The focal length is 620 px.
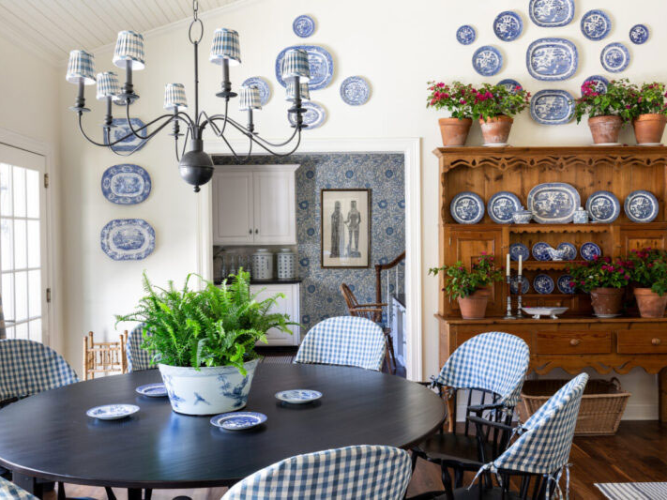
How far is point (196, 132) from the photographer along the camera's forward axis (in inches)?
97.4

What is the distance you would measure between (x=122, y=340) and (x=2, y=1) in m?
2.13

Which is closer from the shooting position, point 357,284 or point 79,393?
point 79,393

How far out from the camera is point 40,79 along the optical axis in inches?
158

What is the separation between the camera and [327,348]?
10.6ft

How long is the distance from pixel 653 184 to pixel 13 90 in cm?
419

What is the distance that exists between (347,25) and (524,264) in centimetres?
202

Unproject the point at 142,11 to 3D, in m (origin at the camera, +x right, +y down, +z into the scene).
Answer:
(-1.21, -1.51, 3.92)

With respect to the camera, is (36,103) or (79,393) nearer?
(79,393)

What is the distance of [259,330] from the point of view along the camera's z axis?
2048 mm

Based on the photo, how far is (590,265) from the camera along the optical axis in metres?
4.16

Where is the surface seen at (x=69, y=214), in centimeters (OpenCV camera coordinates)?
(-184, -25, 433)

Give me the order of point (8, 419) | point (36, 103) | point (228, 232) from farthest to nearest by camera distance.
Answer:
point (228, 232), point (36, 103), point (8, 419)

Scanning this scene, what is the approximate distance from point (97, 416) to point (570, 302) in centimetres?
338

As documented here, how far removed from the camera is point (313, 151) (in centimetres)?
432

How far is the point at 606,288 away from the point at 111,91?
320cm

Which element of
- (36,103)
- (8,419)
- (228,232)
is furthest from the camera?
(228,232)

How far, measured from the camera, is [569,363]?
156 inches

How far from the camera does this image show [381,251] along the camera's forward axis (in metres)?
7.25

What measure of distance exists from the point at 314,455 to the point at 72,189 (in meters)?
3.71

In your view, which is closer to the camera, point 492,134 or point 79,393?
point 79,393

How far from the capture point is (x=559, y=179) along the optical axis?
169 inches

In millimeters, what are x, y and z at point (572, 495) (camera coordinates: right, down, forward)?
(1160, 1192, 3000)
